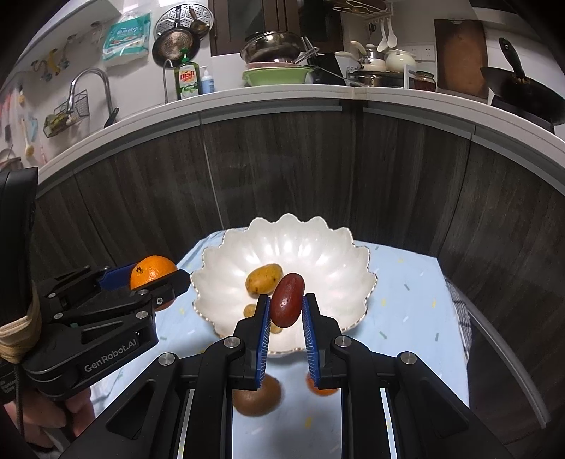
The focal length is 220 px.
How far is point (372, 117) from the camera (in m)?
0.49
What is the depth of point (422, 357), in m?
0.24
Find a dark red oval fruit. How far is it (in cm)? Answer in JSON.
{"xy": [285, 302], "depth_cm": 11.3}
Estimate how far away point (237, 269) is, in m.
0.40
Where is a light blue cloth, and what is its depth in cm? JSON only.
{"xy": [410, 314], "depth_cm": 30.0}
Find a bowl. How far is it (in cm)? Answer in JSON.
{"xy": [324, 255], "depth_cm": 40.3}
